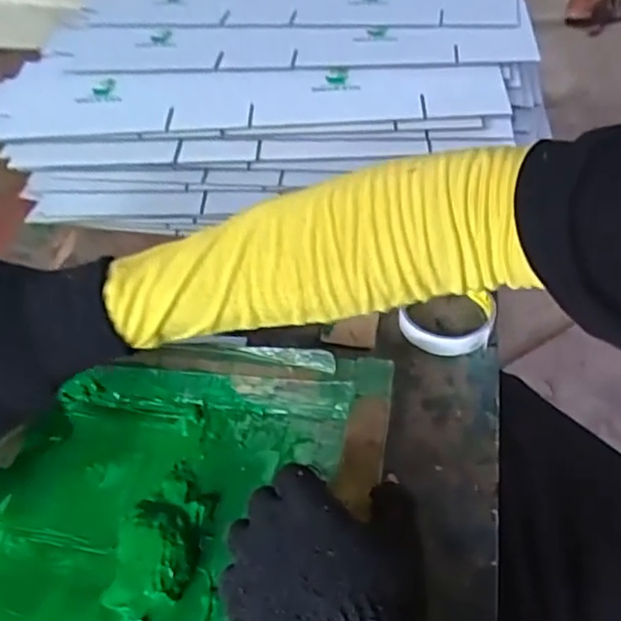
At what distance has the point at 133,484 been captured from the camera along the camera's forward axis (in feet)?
1.48

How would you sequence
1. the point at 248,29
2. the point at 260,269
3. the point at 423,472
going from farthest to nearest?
the point at 248,29 > the point at 423,472 > the point at 260,269

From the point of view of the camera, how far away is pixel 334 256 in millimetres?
348

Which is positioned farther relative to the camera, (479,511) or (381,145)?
(381,145)

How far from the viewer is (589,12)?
2.35 m

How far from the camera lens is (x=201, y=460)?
45.8 centimetres

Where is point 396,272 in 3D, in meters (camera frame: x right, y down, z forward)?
(0.048, -0.020, 0.350)

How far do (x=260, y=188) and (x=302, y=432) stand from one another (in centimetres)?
24.5

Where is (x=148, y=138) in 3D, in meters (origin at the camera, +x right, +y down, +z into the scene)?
(-0.139, -0.145, 0.578)

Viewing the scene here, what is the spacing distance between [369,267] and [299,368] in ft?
0.46

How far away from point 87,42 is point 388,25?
0.30m

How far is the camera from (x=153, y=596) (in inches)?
14.85

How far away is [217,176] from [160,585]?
361 millimetres

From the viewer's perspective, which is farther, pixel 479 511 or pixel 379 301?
pixel 479 511

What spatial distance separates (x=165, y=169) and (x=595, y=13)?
2275 mm

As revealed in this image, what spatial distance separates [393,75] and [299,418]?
12.53 inches

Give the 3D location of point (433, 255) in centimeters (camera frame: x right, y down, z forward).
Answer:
(6.7, -2.9, 34.6)

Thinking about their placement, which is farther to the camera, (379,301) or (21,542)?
(21,542)

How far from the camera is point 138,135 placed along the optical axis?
578 millimetres

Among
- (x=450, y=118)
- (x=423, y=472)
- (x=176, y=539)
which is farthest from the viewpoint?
(x=450, y=118)

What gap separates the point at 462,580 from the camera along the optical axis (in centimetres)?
38.5

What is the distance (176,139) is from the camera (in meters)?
0.57

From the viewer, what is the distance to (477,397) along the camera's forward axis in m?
0.49
